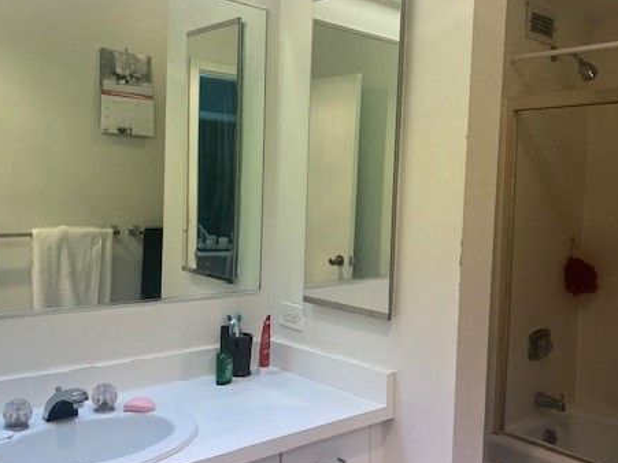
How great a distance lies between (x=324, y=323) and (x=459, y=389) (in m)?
0.47

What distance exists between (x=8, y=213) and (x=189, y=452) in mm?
739

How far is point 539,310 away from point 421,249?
1.63 m

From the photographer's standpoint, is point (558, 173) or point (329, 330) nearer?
point (329, 330)

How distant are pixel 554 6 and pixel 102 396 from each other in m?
2.50

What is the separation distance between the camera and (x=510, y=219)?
8.80ft

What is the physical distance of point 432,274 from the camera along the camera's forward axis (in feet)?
4.90

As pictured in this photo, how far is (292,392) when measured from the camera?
168cm

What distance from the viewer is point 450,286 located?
145 centimetres

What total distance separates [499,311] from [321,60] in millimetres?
1461

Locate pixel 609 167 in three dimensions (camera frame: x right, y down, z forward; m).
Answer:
(1.49, -0.32, 3.00)

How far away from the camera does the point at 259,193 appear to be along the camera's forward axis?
6.37 feet

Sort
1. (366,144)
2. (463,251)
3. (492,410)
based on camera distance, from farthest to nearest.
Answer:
(492,410)
(366,144)
(463,251)

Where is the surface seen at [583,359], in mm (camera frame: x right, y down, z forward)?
(1410, 659, 3126)

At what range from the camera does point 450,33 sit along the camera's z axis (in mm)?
1444

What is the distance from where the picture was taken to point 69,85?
1.57 metres

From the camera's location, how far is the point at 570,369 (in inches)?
122

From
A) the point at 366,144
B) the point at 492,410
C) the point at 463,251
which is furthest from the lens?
the point at 492,410

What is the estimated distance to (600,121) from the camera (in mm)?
2993

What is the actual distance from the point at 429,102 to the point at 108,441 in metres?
1.12

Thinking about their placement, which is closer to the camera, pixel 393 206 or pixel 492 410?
pixel 393 206

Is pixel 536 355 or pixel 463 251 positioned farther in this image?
pixel 536 355

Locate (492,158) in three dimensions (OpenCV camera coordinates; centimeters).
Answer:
(44, -18, 146)
